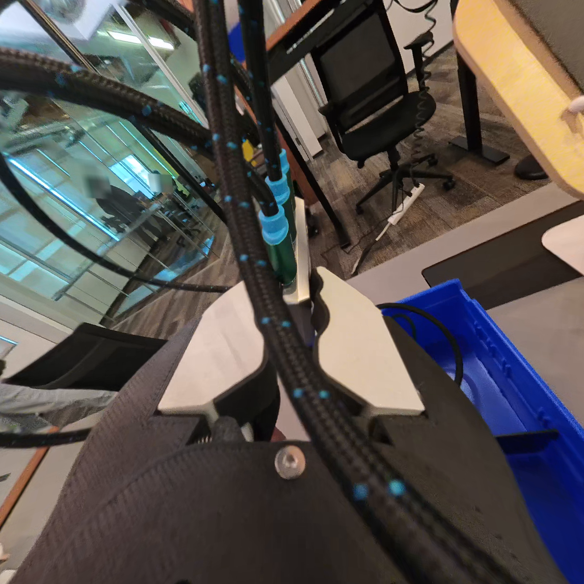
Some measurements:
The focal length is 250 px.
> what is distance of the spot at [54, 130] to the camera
4.11 metres
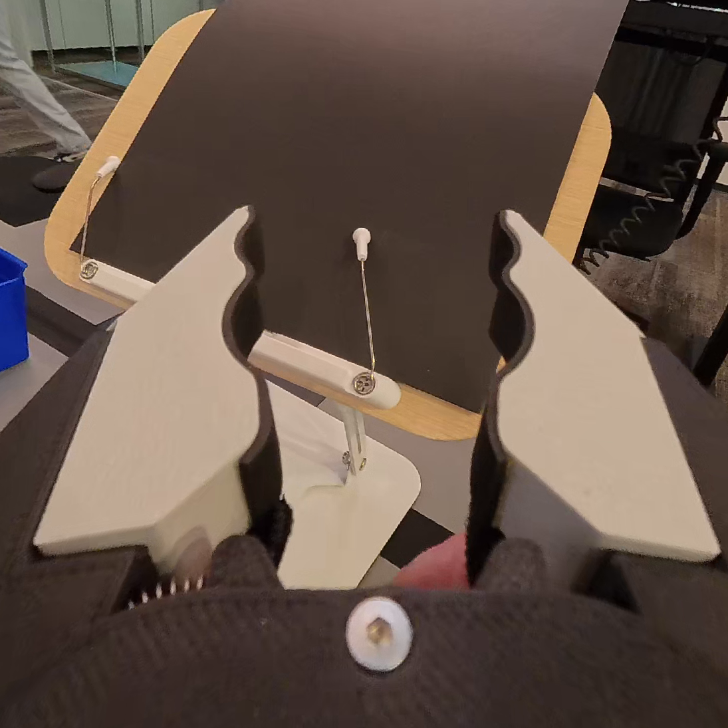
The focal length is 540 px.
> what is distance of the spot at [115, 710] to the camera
0.05 metres
